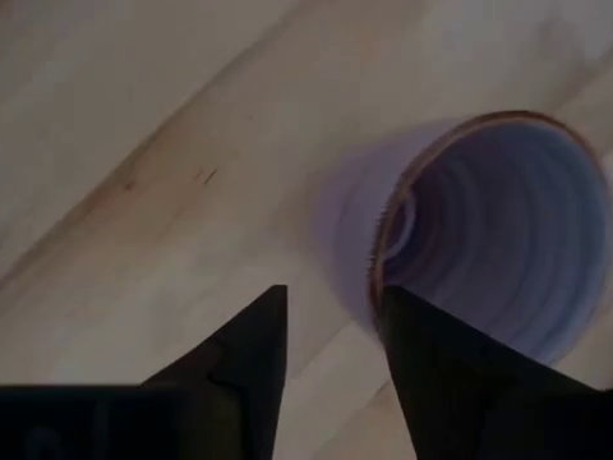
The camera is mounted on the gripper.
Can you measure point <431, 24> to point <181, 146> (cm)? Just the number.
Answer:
14.3
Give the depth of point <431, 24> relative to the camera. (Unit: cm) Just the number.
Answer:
21.8
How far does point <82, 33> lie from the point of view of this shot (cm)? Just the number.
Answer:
17.5
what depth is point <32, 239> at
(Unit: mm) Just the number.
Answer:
183
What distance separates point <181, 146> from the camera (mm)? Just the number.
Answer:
194
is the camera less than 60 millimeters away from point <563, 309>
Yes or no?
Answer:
no
